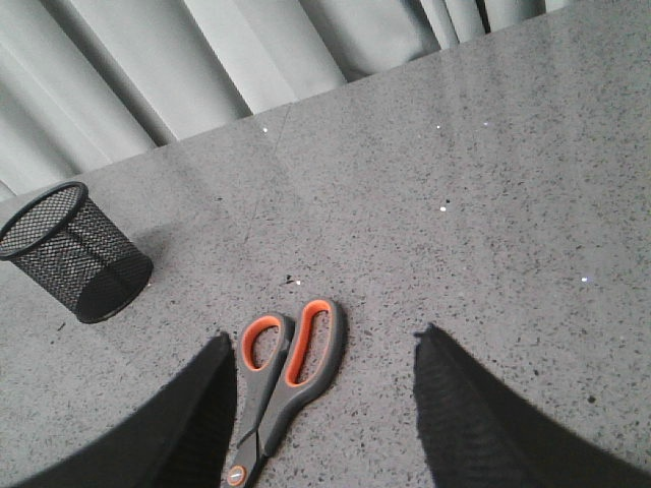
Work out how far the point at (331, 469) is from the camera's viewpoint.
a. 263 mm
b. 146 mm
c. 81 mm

a

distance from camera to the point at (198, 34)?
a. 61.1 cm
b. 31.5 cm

a

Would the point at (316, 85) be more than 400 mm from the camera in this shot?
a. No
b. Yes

b

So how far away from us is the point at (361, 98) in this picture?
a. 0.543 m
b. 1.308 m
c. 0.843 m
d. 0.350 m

a

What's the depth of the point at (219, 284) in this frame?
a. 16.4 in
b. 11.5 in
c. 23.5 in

a

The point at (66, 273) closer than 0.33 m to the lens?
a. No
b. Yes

a

